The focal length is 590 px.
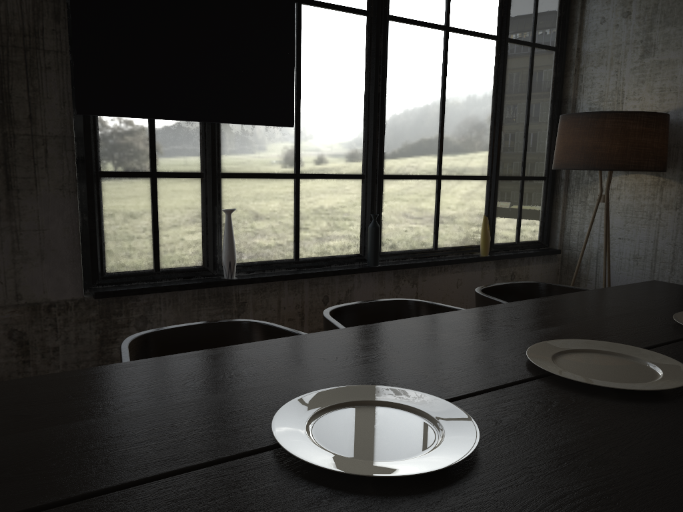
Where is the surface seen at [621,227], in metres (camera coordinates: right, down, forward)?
(2.20, -0.37, 4.64)

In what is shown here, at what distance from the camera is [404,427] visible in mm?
1550

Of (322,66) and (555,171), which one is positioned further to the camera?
(555,171)

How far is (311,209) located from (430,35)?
151 cm

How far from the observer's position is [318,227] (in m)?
3.87

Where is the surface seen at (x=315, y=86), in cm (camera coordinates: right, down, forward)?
(-16, -118, 369)

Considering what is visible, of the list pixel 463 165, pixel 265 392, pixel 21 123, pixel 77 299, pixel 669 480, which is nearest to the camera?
pixel 669 480

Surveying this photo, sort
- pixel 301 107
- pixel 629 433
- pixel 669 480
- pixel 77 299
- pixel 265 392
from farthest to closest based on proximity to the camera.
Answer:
pixel 301 107, pixel 77 299, pixel 265 392, pixel 629 433, pixel 669 480

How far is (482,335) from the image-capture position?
2416 mm

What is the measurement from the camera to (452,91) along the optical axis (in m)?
4.29

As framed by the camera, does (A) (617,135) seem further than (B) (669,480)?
Yes

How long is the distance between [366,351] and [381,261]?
2021 mm

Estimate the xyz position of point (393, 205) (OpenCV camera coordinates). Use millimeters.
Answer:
(370, -495, 4174)

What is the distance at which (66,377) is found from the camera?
6.06 ft

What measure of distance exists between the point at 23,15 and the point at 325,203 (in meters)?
1.92

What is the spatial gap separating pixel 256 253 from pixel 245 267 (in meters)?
0.11

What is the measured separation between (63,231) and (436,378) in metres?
2.06

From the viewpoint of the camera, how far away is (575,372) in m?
2.00

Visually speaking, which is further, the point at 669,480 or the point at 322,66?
the point at 322,66

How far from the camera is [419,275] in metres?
4.28

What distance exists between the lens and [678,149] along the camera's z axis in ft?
13.9

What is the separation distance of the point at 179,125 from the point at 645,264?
352 centimetres

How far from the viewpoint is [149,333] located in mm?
2398
